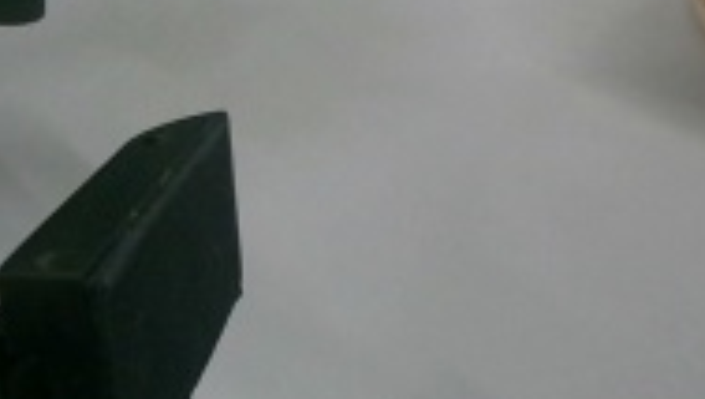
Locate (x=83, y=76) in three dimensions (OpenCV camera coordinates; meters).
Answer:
(-0.096, -0.045, 0.305)

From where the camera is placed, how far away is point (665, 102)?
0.744ft

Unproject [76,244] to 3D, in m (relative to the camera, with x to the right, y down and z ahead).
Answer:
(-0.023, 0.004, 0.073)

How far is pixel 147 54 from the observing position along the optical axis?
304 millimetres

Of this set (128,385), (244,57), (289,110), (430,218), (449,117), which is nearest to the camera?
(128,385)

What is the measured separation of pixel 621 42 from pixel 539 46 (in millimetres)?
26

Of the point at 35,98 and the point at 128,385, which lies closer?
the point at 128,385

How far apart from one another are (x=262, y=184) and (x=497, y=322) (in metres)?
0.087

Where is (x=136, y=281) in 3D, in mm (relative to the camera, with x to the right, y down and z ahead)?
(-18, 7, 74)

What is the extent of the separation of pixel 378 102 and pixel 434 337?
87mm

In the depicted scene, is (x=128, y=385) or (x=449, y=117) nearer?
(x=128, y=385)

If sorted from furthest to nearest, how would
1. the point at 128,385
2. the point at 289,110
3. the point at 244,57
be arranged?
1. the point at 244,57
2. the point at 289,110
3. the point at 128,385

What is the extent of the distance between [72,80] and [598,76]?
0.188 m

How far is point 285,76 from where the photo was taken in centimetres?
27.7

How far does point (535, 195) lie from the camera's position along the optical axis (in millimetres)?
219

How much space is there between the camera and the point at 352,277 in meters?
0.219

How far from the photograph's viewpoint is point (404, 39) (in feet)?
0.898

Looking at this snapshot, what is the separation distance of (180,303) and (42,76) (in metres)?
0.252

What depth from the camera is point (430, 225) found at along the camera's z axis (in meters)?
0.222

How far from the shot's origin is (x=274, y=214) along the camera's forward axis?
0.240 meters

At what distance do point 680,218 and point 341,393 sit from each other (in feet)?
0.314

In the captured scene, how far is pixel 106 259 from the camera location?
0.070 meters
